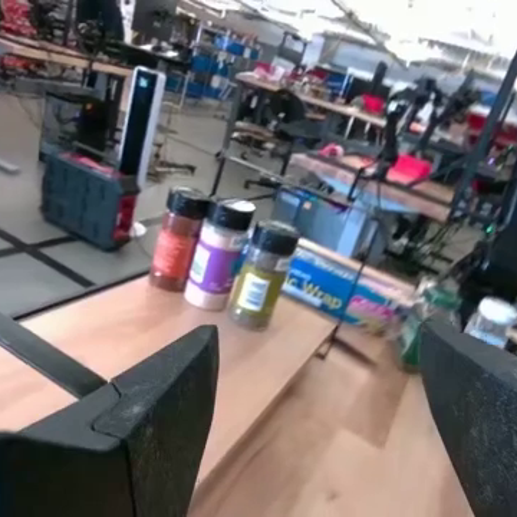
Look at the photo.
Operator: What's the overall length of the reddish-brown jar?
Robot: 109 mm.
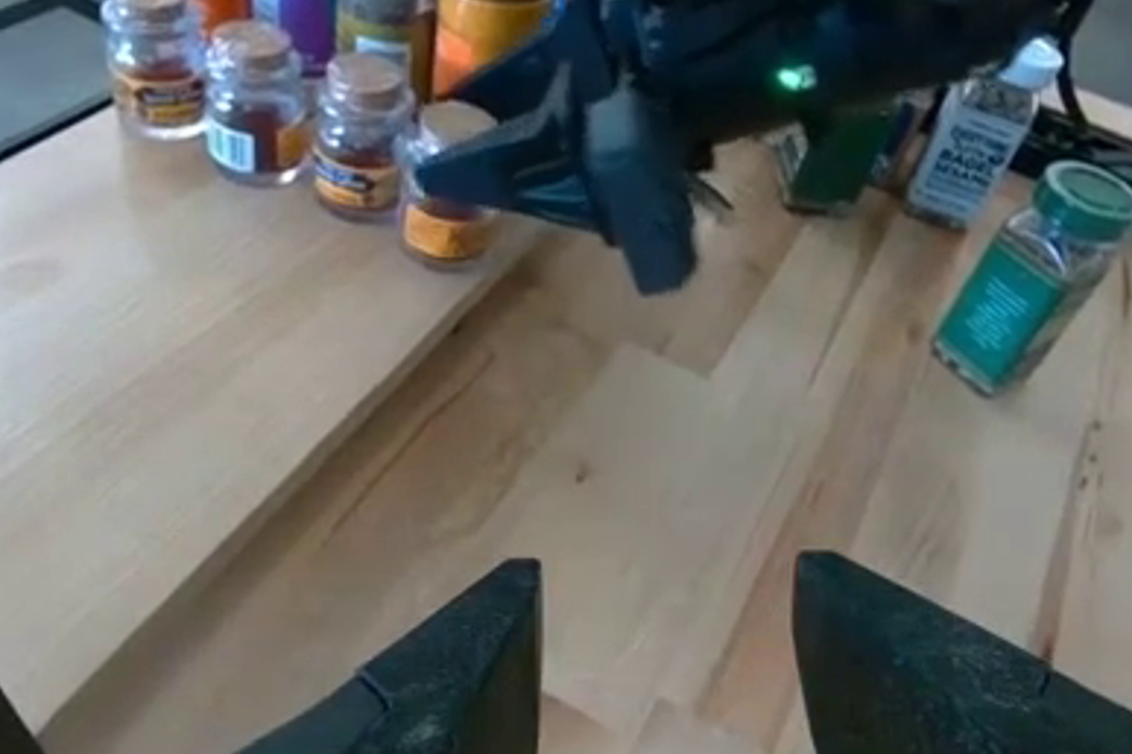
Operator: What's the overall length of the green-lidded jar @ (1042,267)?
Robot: 114 mm.
